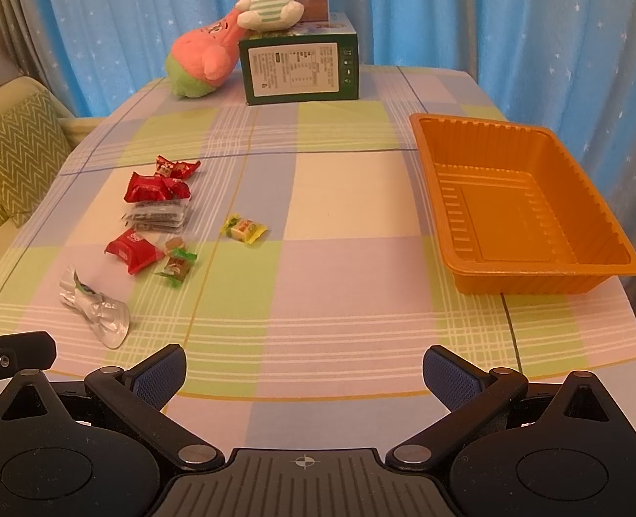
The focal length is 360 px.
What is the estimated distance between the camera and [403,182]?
45.6 centimetres

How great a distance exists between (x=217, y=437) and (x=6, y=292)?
357 mm

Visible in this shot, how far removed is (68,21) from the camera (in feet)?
3.086

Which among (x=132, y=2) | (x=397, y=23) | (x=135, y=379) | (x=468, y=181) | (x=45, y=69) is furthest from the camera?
(x=45, y=69)

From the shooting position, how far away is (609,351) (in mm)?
271

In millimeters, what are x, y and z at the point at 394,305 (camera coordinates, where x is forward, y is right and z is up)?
(330, 70, -42)

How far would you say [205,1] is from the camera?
0.817 m

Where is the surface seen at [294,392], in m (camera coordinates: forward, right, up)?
(0.278, -0.018, -0.105)

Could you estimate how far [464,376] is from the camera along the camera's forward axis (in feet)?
0.327

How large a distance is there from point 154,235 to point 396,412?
328 mm

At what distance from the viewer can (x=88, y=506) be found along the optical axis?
0.037 m

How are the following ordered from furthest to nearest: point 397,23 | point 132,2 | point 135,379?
point 132,2 → point 397,23 → point 135,379

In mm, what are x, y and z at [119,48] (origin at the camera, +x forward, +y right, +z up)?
(1034, -710, 767)

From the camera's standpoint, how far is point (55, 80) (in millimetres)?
1134

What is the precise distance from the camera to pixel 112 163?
0.534 metres

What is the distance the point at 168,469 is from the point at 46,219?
562 mm

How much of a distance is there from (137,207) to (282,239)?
0.623 ft

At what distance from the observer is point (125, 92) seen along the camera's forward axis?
3.889 feet

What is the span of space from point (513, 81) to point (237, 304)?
0.922m

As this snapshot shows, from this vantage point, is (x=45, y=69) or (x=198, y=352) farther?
(x=45, y=69)

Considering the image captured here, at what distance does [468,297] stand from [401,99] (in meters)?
0.449

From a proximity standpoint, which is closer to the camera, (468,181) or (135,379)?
(135,379)

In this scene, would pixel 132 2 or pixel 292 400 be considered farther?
pixel 132 2
